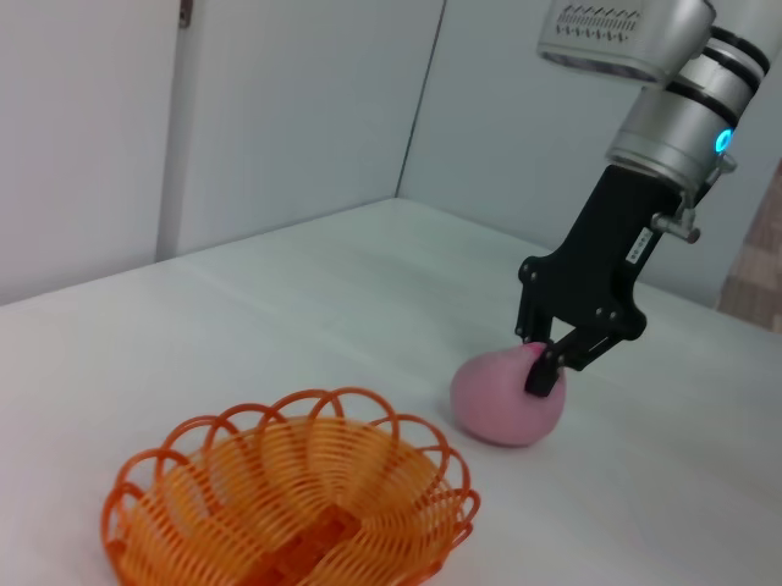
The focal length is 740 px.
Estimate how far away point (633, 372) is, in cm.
59.0
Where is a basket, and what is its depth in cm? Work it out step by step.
Position in the image: (313, 499)
Endpoints: (115, 487), (469, 487)
Size in the image = 469 − 115 = 354 px
Physical size ≈ 15.3 cm
Depth = focal length × physical size / size in the image = 740 × 15.3 / 354 = 32.0 cm
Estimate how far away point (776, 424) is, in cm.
56.3
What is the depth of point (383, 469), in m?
0.351
